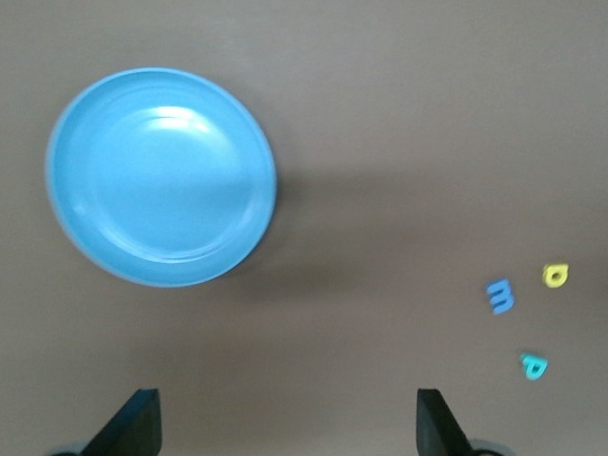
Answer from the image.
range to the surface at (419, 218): 17.4 inches.
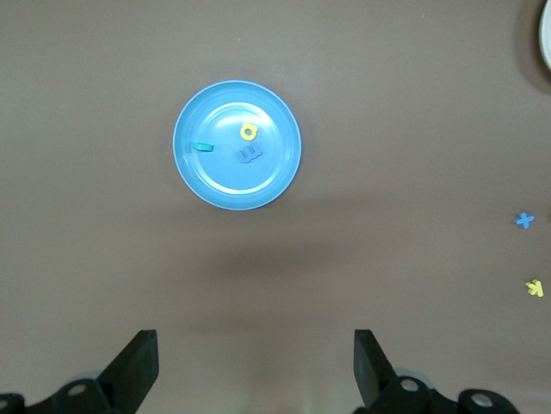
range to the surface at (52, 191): 21.4 inches.
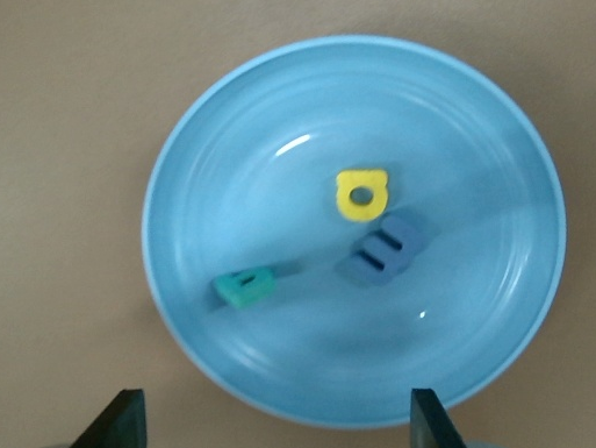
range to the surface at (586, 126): 8.1 inches.
